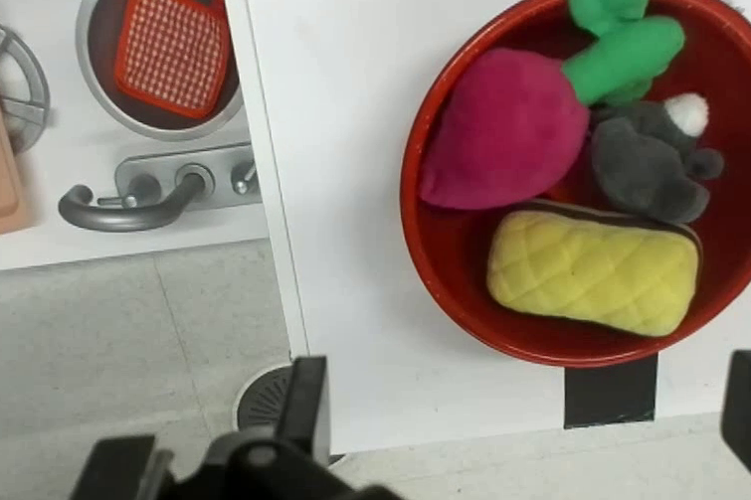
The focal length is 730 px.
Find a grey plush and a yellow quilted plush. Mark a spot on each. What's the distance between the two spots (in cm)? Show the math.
Grey plush: at (648, 164), depth ~ 28.9 cm
Yellow quilted plush: at (593, 269), depth ~ 29.3 cm
Gap in the image plane ~ 4.6 cm
Depth gap = 29.3 - 28.9 = 0.4 cm
Straight-line distance = sqrt(gap in the image plane**2 + depth gap**2) = sqrt(4.6**2 + 0.4**2) = 4.6 cm
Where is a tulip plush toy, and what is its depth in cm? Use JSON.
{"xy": [507, 131], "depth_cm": 27.6}
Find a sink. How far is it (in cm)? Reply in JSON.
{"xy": [105, 52], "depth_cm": 65.9}
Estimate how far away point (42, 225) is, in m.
0.718
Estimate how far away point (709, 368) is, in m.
0.383
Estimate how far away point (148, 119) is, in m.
0.680
